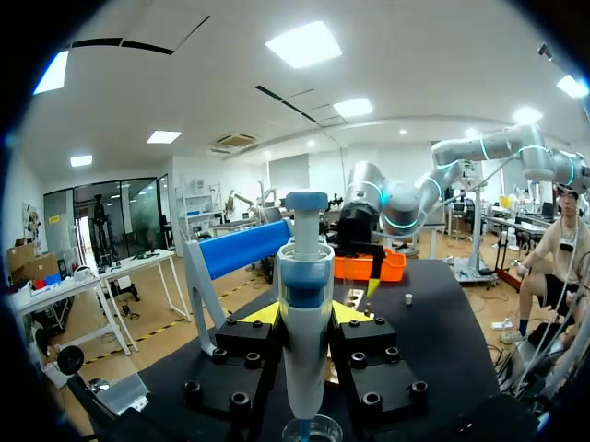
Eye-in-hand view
Say how far the point at 266,160 is from the pipette at 305,305. (in inches)
252 inches
Say how far the point at 442,162 is from the point at 152,330. (in inches)
101 inches
Say how far the point at 334,215 is from the point at 154,195. (in inches)
201 inches
Say how far the point at 386,279 is from the point at 357,282. (in inches)
4 inches
Depth estimate for the point at 334,215, please. (in inches)
165 inches
Which one's nearer, the point at 386,279 or the point at 266,160?
The point at 386,279
What is the depth value of the pipette at 305,305 in inches?
3 inches
Is it more than 80 inches from the camera to the point at 154,195? Return a boolean.
True
